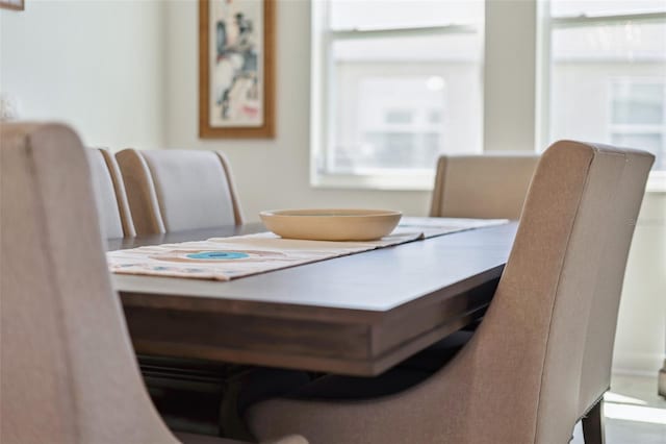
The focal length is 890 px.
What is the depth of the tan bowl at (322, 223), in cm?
194.8
